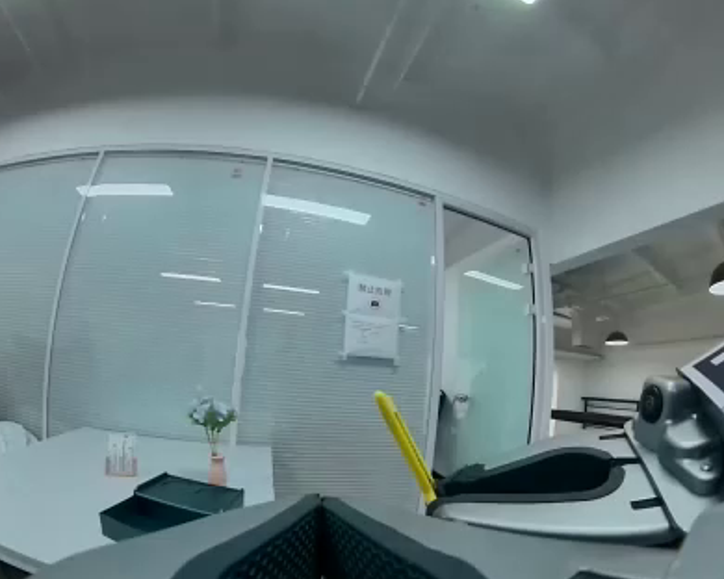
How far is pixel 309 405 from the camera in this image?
53.29 inches

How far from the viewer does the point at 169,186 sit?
4.752 feet

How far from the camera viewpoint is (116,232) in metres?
1.277

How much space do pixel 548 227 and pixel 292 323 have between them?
7.784 ft

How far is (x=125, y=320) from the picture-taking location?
3.842 ft

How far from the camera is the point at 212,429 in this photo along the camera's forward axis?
0.684 metres

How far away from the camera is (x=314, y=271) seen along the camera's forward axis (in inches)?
61.68

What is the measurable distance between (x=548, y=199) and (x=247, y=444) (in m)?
3.157

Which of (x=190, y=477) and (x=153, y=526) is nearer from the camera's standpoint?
(x=153, y=526)

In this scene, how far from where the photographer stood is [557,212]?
240.4cm

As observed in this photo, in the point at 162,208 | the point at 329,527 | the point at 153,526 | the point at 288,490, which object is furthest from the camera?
the point at 162,208

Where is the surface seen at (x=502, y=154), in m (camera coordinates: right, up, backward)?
(1.257, 1.241, -2.412)

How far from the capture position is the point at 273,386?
1.325 m

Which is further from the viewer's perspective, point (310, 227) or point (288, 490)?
point (310, 227)

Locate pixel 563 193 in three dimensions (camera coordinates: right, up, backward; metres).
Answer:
(1.861, 0.951, -2.386)

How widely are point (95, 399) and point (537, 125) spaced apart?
174.61 inches

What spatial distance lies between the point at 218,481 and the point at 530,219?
276.5 cm

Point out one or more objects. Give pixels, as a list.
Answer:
- utility knife (401, 444)
